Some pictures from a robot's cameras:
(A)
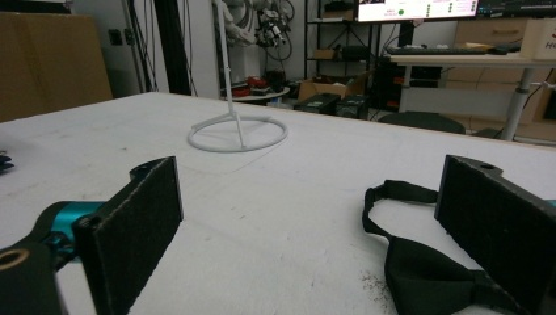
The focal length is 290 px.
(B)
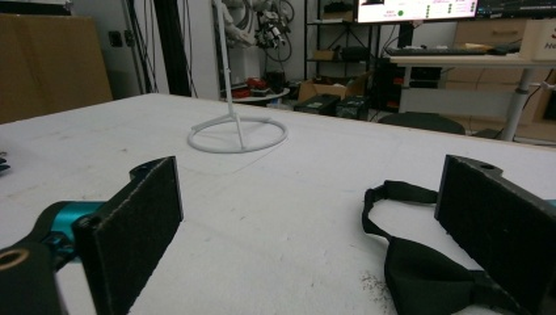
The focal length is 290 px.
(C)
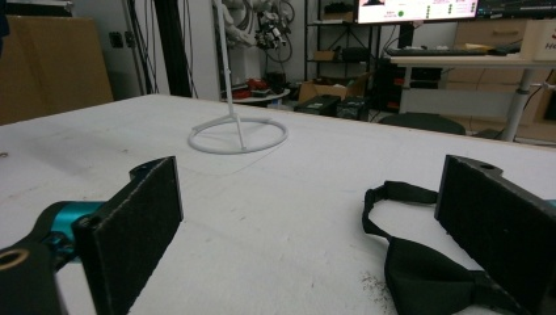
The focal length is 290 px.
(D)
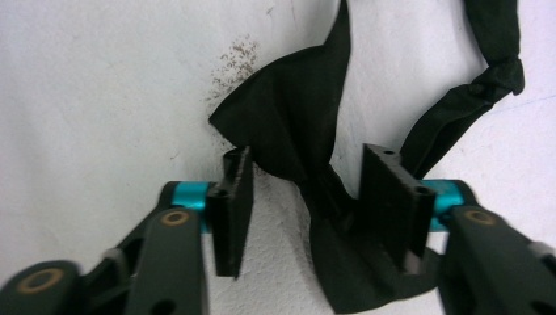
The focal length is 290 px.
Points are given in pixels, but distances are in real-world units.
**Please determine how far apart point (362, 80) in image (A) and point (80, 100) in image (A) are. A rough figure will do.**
2.3 meters

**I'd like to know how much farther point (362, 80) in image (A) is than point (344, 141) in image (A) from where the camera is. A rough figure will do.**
2.3 meters

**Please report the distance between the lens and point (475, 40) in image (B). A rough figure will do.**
2.0 meters

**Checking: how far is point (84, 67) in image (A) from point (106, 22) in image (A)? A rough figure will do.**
0.5 meters

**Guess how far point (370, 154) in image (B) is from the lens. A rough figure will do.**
0.3 meters

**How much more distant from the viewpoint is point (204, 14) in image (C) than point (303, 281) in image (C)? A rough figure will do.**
2.3 meters

